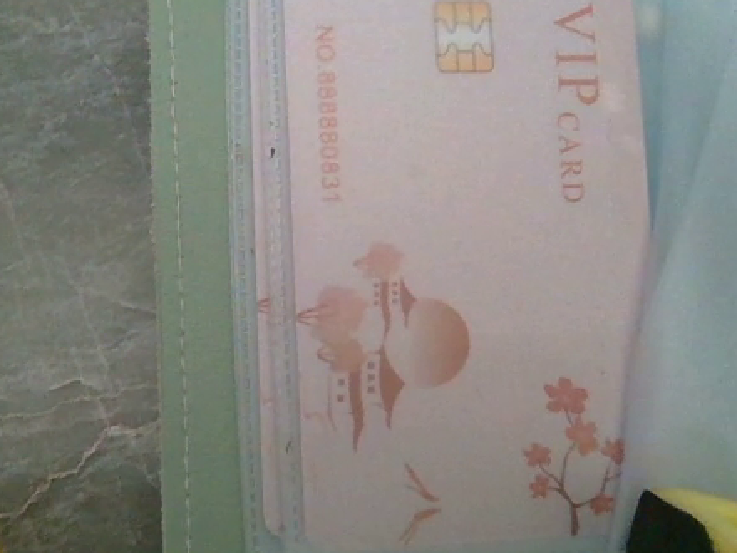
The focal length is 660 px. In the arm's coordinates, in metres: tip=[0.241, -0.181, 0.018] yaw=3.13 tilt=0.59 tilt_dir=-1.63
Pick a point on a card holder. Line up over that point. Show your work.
Card holder: pixel (178, 381)
Spot straight below the gripper: (311, 521)
Gap right in the picture ≈ -0.020 m
Gap up in the picture ≈ 0.020 m
Picture right, in the arm's axes = (cos(yaw), sin(yaw)) = (cos(3.13), sin(3.13)) = (-1.000, 0.012)
Picture up, in the arm's axes = (-sin(yaw), cos(yaw)) = (-0.012, -1.000)
Move = gap right · picture right + gap up · picture up = -0.020 · (-1.000, 0.012) + 0.020 · (-0.012, -1.000) = (0.020, -0.020) m
Goal = tip + move = (0.241, -0.181) + (0.020, -0.020) = (0.261, -0.201) m
Length of the move = √(0.020² + (-0.020)²) = 0.028 m
Lined up before the move (within 0.02 m)? 0.028 ≥ 0.02, so no
